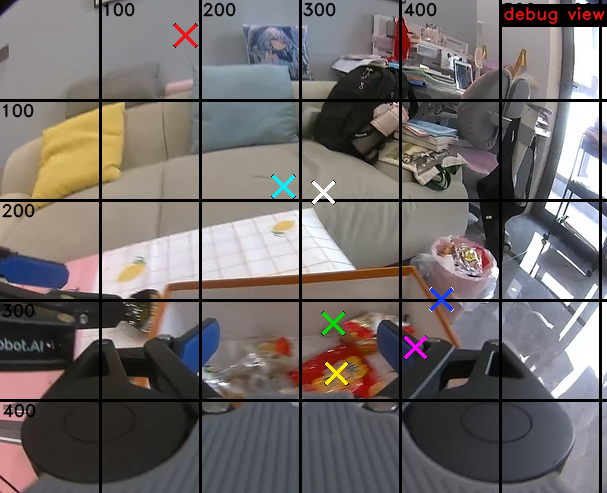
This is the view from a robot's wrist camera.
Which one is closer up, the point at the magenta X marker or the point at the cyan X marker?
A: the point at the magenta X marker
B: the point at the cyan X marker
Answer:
A
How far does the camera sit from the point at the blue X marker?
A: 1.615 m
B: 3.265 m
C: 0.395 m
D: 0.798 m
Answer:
D
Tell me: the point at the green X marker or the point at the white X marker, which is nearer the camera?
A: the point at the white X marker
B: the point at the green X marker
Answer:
B
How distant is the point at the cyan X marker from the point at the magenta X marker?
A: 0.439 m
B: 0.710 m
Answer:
B
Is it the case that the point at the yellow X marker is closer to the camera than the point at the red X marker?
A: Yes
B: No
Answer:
A
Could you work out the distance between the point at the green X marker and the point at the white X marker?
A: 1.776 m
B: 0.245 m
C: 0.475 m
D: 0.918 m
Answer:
C
